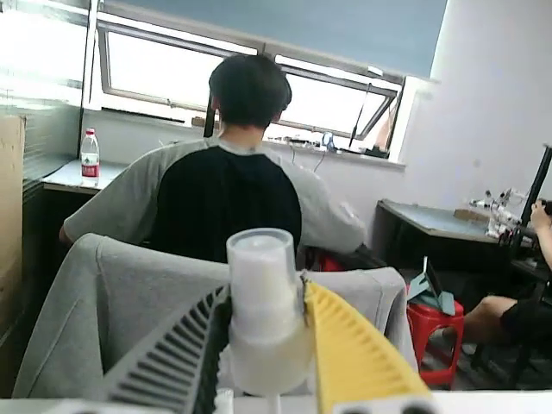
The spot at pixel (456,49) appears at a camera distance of 2.16 metres.
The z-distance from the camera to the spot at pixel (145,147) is 2.02 metres.
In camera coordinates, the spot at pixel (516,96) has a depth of 2.30 metres.
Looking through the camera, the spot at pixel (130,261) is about 0.49 metres away.
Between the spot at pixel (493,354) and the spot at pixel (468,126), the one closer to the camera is the spot at pixel (493,354).
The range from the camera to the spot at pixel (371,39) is 1.94 metres.
